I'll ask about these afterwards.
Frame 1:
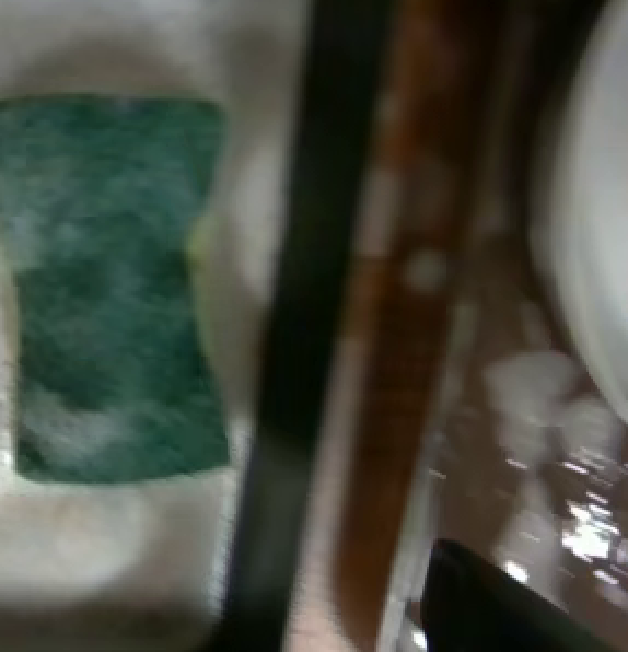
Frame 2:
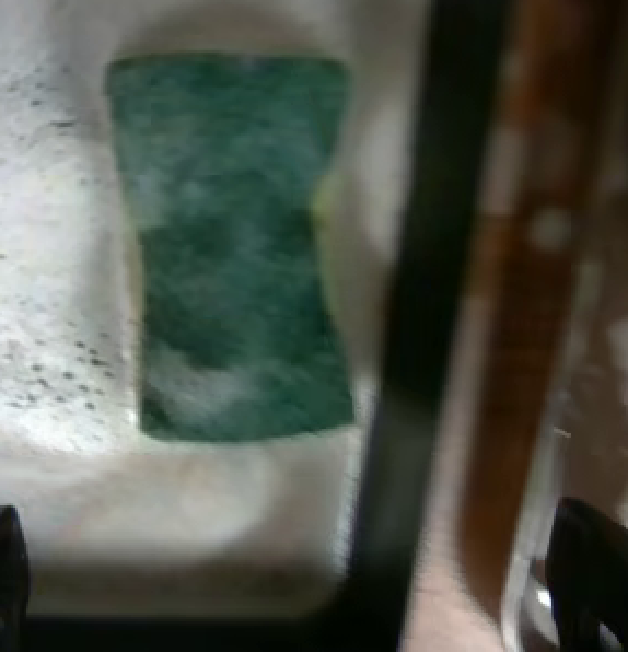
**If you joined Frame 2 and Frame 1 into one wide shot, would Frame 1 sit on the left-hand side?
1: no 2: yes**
1

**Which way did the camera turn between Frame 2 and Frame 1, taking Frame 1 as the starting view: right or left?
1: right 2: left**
2

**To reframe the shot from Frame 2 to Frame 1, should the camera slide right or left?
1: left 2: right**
2

